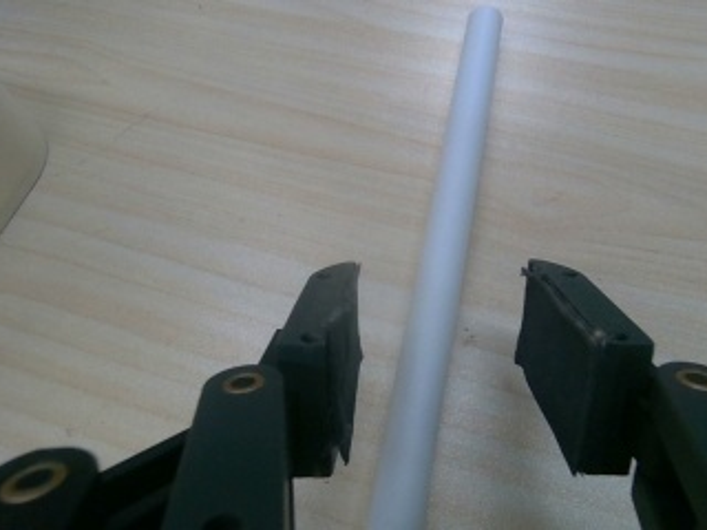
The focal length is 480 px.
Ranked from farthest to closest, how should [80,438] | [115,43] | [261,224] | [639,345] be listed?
1. [115,43]
2. [261,224]
3. [80,438]
4. [639,345]

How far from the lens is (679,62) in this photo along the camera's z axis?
158mm

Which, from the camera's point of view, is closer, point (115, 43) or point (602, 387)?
point (602, 387)

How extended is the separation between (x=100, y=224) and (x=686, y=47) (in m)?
0.206

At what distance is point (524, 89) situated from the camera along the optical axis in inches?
6.27

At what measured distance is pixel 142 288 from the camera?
14.1 centimetres

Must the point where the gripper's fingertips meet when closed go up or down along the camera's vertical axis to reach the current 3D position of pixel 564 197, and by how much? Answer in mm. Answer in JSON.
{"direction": "up", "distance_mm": 27}

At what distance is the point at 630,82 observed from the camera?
0.156 meters

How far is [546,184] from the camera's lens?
142 millimetres

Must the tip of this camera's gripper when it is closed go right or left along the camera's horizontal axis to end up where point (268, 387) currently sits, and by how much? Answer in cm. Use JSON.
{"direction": "left", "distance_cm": 3.1}

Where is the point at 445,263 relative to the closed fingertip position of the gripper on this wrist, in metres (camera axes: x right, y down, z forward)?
(0.006, -0.007, 0.019)

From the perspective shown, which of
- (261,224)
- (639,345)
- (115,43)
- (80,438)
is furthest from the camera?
(115,43)

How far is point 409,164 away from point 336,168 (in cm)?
2.3

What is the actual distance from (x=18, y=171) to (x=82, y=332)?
2.28 inches

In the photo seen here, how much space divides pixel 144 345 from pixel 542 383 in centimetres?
10.2

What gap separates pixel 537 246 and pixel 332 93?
8.7 centimetres

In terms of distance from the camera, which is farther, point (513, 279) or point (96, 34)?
point (96, 34)

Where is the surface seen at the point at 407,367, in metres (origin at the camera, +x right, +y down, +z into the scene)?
(0.014, 0.026, 0.120)

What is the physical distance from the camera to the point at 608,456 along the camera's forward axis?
0.231ft

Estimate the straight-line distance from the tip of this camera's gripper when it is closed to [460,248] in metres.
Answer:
0.026

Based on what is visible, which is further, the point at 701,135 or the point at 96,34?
the point at 96,34

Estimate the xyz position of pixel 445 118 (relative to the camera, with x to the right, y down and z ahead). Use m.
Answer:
(0.031, -0.049, 0.157)

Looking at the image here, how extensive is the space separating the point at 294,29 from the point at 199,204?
8.1 cm

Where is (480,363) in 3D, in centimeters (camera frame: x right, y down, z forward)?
(3.3, 2.5, 12.1)

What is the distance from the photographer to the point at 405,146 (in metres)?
0.154

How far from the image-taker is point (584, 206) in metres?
0.137

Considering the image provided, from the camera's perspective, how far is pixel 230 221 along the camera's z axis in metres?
0.148
